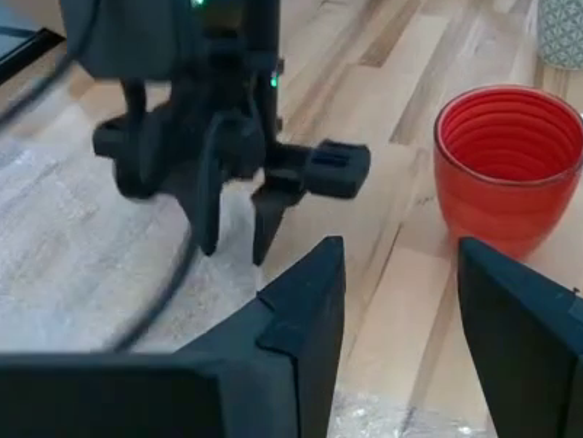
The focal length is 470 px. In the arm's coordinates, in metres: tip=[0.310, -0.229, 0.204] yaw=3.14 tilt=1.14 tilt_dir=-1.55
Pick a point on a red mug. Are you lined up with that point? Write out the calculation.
Red mug: pixel (521, 146)
Where the gripper would land if lowered vertically: below the picture
Gap right in the picture ~ 0.093 m
Gap up in the picture ~ 0.181 m
Picture right, in the arm's axes = (cos(yaw), sin(yaw)) = (cos(3.14), sin(3.14)) = (-1.000, 0.002)
Picture up, in the arm's axes = (-sin(yaw), cos(yaw)) = (-0.002, -1.000)
Move = gap right * picture right + gap up * picture up = 0.093 * (-1.000, 0.002) + 0.181 * (-0.002, -1.000) = (-0.093, -0.181) m
Target = tip + move = (0.310, -0.229) + (-0.093, -0.181) = (0.217, -0.410) m
Distance to move = sqrt((-0.093)**2 + (-0.181)**2) = 0.203 m
Lined up (within 0.02 m)? 0.203 >= 0.02, so no
